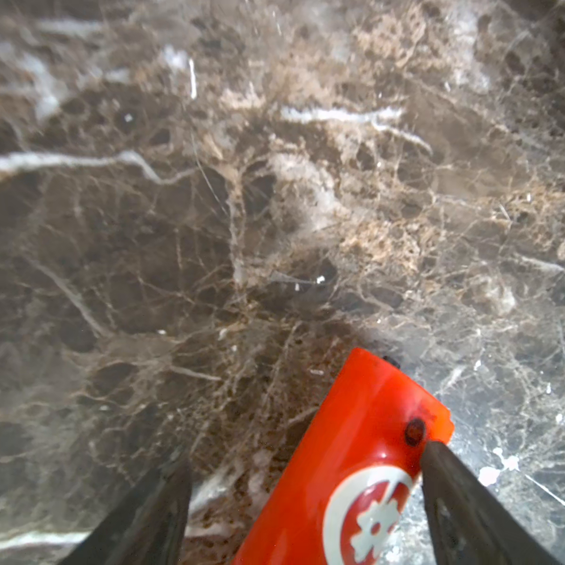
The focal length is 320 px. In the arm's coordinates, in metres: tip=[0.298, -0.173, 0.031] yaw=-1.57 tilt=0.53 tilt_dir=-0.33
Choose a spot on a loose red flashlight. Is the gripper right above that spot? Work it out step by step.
Loose red flashlight: pixel (351, 440)
Going straight down, the gripper lands at: (306, 461)
Error right in the picture ≈ 0.011 m
Error up in the picture ≈ 0.008 m
Picture right, in the arm's axes = (cos(yaw), sin(yaw)) = (cos(-1.57), sin(-1.57)) = (0.001, -1.000)
Picture up, in the arm's axes = (-sin(yaw), cos(yaw)) = (1.000, 0.001)
Move = error right × picture right + error up × picture up = 0.011 × (0.001, -1.000) + 0.008 × (1.000, 0.001) = (0.008, -0.011) m
Goal = tip + move = (0.298, -0.173) + (0.008, -0.011) = (0.306, -0.184) m
Distance to move = √(0.008² + (-0.011)²) = 0.014 m
Lined up (within 0.02 m)? 0.014 < 0.02, so yes
